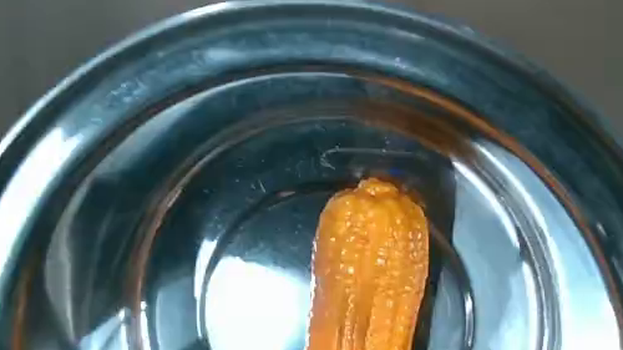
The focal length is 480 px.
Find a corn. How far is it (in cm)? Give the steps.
Position in the image: (363, 309)
Edges: (309, 328), (414, 338)
Apparent size = √((414 − 309)² + (338 − 328)²) = 105 px
Real size ≈ 4.2 cm
Distance = focal length × real size / apparent size = 480 × 4.2 / 105 = 19.2 cm
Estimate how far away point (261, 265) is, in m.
0.234
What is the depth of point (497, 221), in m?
0.218
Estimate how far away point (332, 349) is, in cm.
18.7
